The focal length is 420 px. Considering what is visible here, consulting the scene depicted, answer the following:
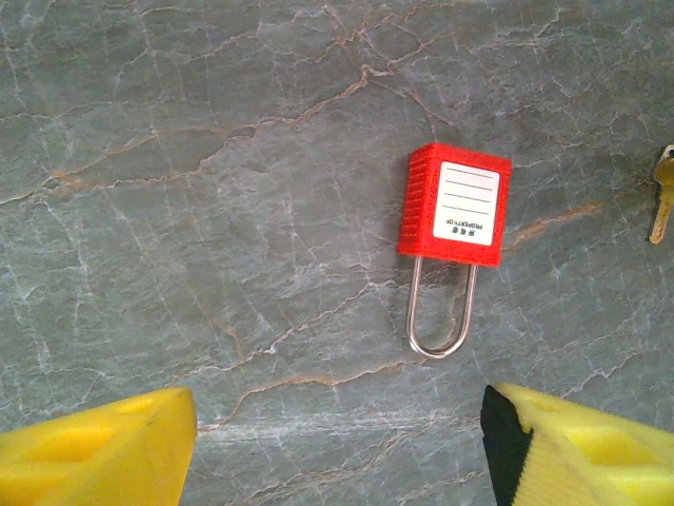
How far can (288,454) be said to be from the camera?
17.0 centimetres

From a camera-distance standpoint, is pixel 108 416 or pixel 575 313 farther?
pixel 575 313

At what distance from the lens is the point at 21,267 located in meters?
0.144

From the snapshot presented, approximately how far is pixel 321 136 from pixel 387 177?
33mm

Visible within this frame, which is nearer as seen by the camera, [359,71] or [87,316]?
[87,316]

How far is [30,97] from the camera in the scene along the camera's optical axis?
14.3 centimetres

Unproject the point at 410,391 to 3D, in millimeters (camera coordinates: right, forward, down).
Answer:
(35, 183, 61)

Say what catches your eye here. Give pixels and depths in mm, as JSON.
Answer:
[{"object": "red padlock", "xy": [453, 206], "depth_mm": 164}]

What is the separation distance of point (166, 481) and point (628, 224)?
23.6 centimetres

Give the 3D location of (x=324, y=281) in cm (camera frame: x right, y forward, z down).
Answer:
(-0.3, 17.2, 1.2)

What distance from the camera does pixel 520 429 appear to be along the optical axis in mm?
74

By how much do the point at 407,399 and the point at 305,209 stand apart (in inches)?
3.72

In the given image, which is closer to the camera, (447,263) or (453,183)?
(453,183)

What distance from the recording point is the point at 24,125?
14.3cm

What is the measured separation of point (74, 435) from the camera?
0.240ft

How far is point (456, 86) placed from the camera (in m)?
0.186

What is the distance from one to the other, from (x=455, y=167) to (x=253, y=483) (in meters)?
0.151

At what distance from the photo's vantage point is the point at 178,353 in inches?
6.23
